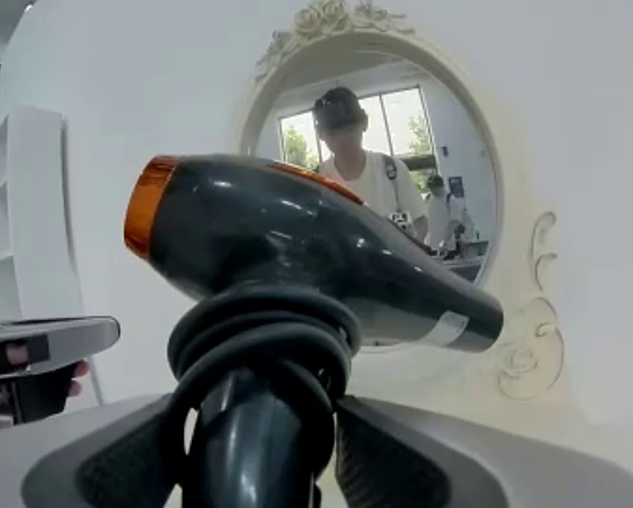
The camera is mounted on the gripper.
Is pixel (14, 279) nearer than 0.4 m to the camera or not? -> No.
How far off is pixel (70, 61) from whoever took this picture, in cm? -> 81.0 cm.
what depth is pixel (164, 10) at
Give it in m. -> 0.568 m.
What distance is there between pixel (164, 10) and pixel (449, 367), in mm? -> 1083 mm.
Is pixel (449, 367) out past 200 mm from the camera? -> Yes.
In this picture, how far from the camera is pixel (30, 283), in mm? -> 724 mm.
